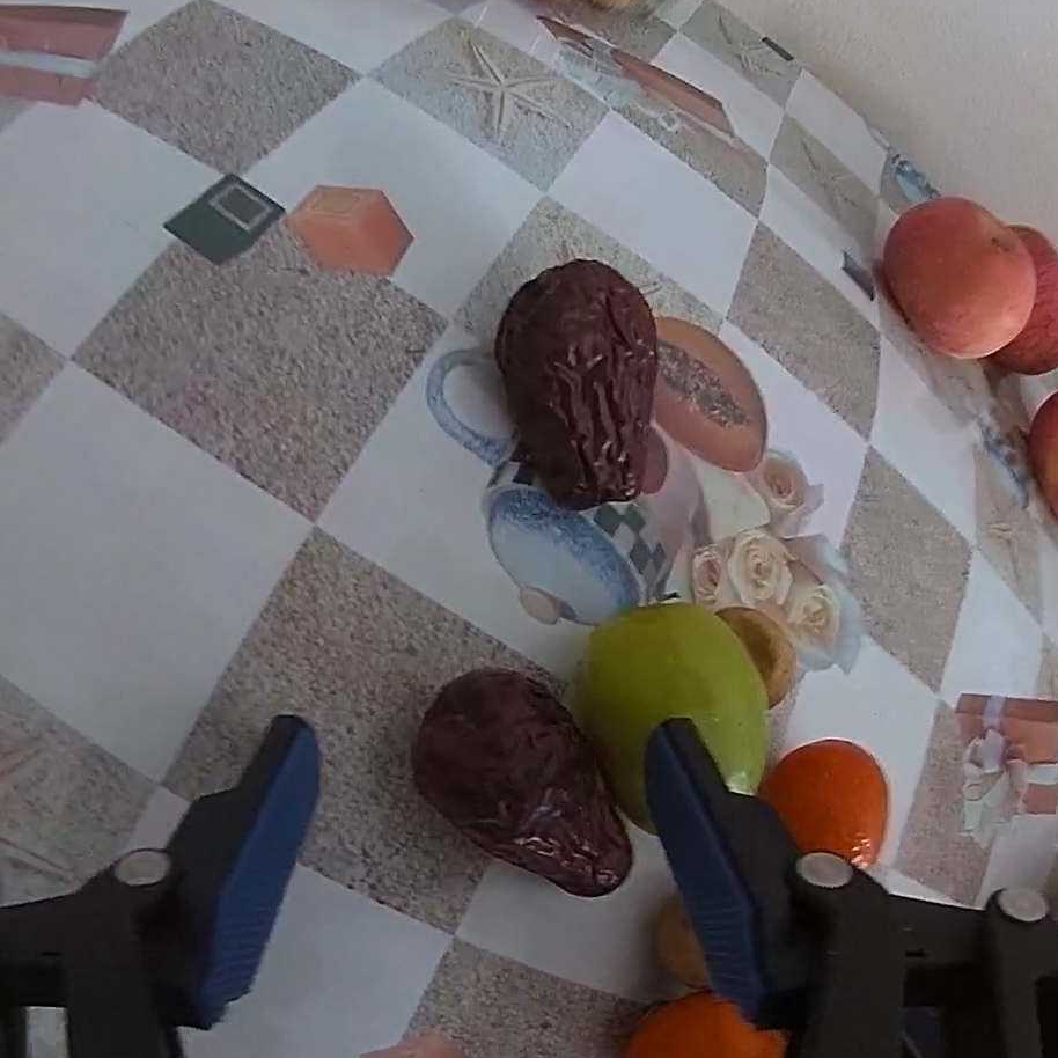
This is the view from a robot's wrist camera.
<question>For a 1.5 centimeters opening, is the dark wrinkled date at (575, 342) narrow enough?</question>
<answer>no</answer>
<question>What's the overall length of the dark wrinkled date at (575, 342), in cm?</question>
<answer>5.3 centimeters</answer>
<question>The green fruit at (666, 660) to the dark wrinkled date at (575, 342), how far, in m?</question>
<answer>0.068 meters</answer>
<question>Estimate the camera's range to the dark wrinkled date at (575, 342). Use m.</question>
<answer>0.145 meters</answer>
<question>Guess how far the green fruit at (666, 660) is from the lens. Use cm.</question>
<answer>12.8 centimeters</answer>
